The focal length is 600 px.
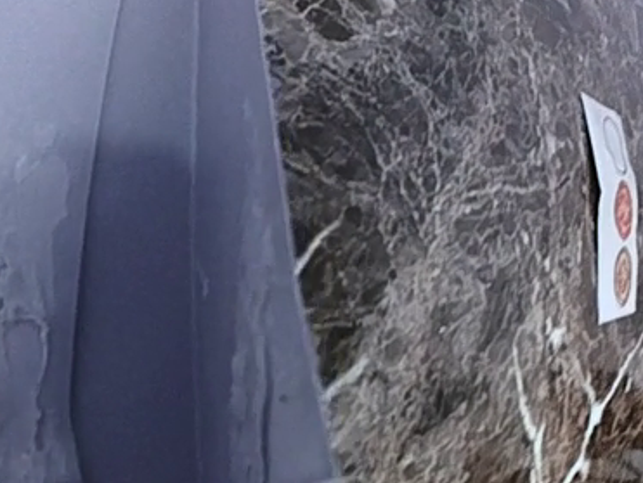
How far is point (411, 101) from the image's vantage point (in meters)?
0.171

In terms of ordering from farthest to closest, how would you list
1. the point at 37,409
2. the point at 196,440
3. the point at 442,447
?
the point at 442,447 > the point at 196,440 > the point at 37,409

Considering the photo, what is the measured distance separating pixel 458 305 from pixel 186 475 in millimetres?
101

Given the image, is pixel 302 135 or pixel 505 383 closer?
pixel 302 135

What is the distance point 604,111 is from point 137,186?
0.270 metres

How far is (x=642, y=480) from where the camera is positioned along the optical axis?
0.329 m

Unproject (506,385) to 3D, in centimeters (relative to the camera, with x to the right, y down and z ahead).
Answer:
(6.6, 4.9, 19.8)

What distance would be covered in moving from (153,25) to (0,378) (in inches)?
2.91

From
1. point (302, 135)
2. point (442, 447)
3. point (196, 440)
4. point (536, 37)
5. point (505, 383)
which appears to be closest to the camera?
point (196, 440)

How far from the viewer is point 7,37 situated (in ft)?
0.299

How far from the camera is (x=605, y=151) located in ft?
0.929

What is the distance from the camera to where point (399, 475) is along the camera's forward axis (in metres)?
0.155

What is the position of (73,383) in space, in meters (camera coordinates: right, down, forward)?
(-0.043, 0.024, 0.095)

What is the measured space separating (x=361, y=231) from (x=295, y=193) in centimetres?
2.3

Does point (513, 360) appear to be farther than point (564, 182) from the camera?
No

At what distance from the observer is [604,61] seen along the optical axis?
310 millimetres

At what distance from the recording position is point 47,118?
0.315 ft

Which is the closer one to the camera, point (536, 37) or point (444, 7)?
point (444, 7)

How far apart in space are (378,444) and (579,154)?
0.597ft

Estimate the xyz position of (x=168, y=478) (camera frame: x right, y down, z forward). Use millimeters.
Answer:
(-29, 46, 106)

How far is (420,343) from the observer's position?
0.164m

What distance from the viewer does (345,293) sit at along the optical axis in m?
0.145

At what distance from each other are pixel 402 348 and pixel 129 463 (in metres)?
0.083
